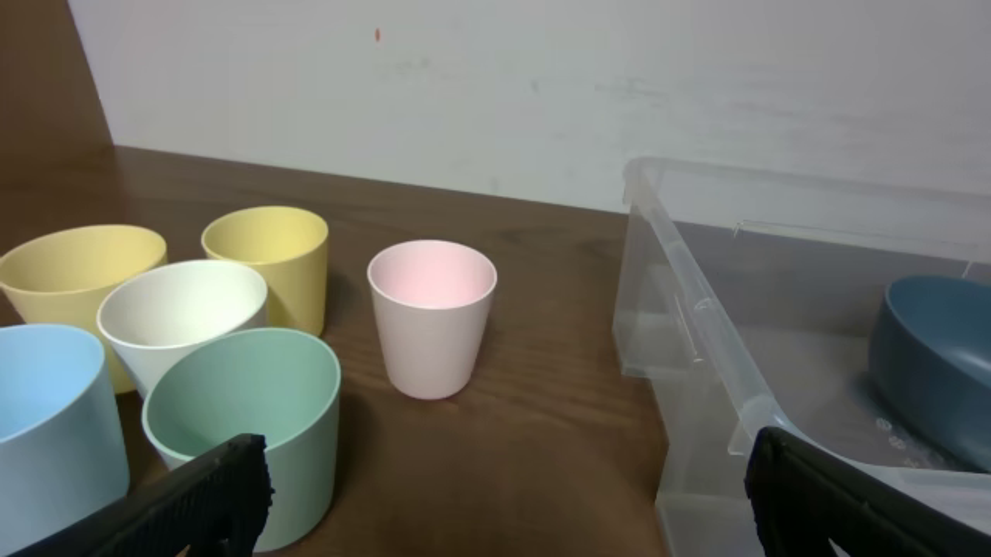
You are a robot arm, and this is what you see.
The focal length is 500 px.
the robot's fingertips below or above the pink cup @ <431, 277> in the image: Below.
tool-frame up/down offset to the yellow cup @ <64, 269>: 0.06 metres down.
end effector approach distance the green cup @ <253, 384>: 0.13 metres.
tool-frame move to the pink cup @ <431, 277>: 0.05 metres left, 0.08 metres down, 0.24 metres forward.
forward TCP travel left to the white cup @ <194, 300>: 0.18 metres.
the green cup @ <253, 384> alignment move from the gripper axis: 0.12 metres left, 0.09 metres down.
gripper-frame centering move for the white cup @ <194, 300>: 0.18 metres left, 0.07 metres down.
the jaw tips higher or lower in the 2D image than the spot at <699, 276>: Lower.
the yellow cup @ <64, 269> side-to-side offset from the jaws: 0.26 metres left.
